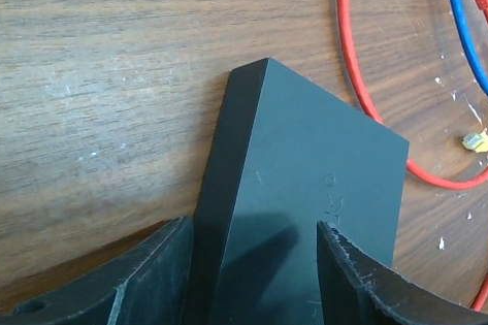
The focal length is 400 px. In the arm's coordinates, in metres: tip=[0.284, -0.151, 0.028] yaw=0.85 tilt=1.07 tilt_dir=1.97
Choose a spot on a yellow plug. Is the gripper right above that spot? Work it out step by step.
Yellow plug: at (479, 142)
Going straight down, the gripper lands at: (253, 228)
Error right in the picture ≈ 0.219 m
Error up in the picture ≈ 0.050 m
Picture right, in the arm's axes = (cos(yaw), sin(yaw)) = (cos(0.85), sin(0.85)) = (0.660, 0.751)
Picture up, in the arm's axes = (-sin(yaw), cos(yaw)) = (-0.751, 0.660)
Move = error right · picture right + error up · picture up = 0.219 · (0.660, 0.751) + 0.050 · (-0.751, 0.660) = (0.107, 0.197) m
Goal = tip + move = (0.284, -0.151) + (0.107, 0.197) = (0.391, 0.046) m
Length of the move = √(0.107² + 0.197²) = 0.224 m
Lined up (within 0.02 m)? 0.224 ≥ 0.02, so no
